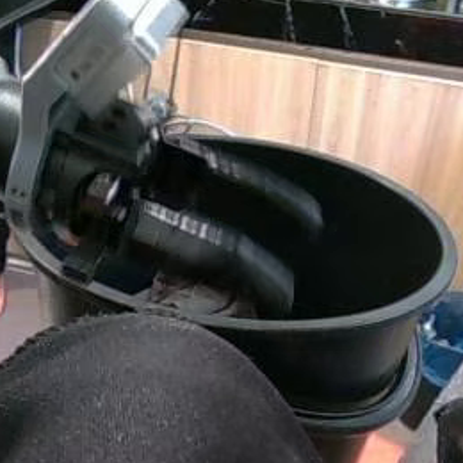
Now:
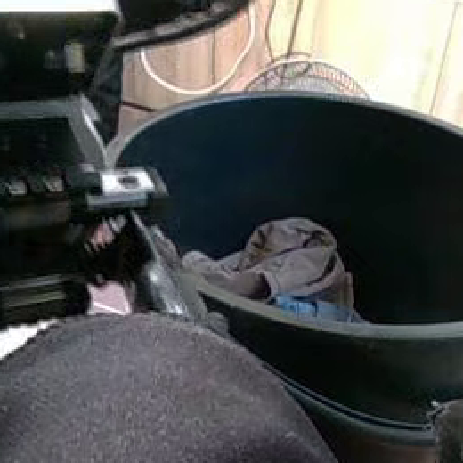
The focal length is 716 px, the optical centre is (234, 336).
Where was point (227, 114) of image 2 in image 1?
hidden
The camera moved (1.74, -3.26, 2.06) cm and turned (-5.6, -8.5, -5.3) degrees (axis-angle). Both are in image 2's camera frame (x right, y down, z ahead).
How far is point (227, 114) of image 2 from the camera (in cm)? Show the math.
Match in image 1: hidden, so can't triangulate
Estimated depth ≈ 55.7 cm
